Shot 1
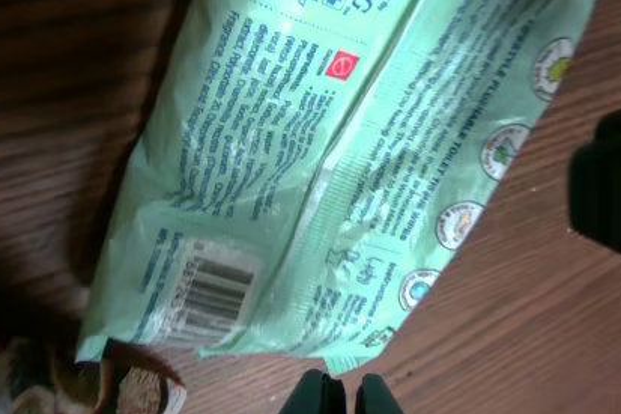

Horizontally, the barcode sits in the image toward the left.
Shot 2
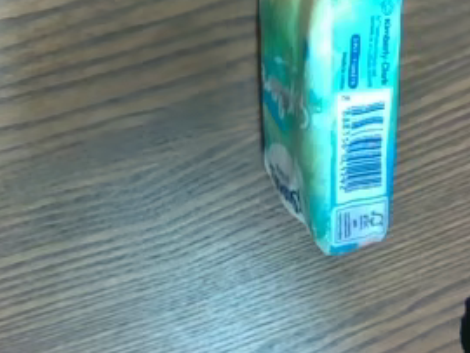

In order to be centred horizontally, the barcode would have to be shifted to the left.
